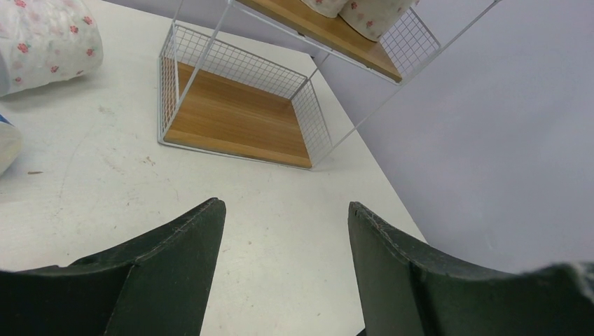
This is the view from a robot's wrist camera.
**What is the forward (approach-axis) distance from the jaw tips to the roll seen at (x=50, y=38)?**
The roll seen at (x=50, y=38) is 24.6 cm ahead.

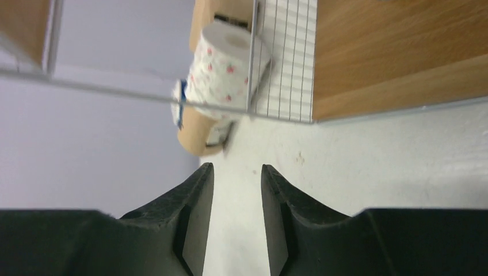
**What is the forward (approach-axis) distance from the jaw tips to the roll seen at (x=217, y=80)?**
The roll seen at (x=217, y=80) is 21.5 cm ahead.

